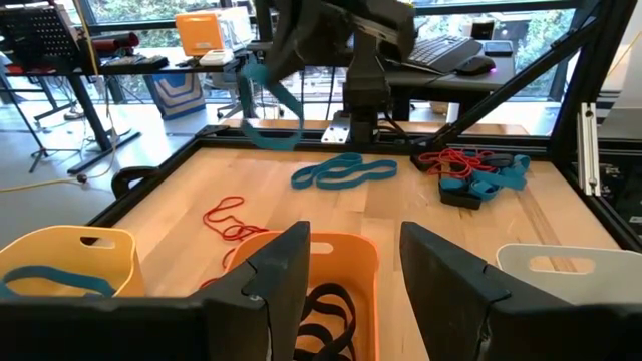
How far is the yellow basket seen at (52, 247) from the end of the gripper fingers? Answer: Approx. 16.5 inches
